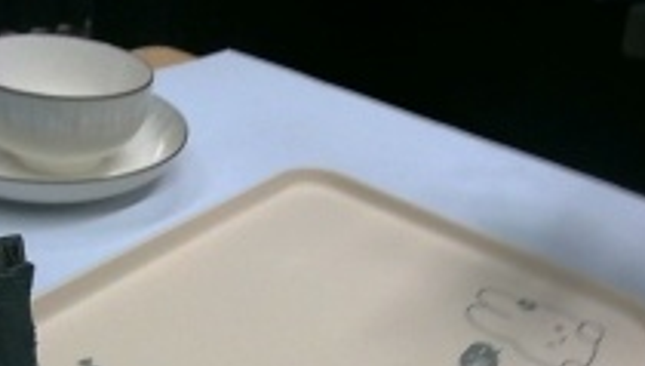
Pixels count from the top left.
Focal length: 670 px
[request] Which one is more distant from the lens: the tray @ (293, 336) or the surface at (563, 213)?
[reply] surface at (563, 213)
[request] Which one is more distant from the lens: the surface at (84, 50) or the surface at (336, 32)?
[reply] surface at (336, 32)
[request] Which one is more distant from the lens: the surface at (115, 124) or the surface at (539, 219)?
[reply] surface at (539, 219)
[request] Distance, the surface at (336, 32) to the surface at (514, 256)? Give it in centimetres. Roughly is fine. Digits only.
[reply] 107
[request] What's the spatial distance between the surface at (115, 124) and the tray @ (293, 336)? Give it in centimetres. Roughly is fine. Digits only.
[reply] 17
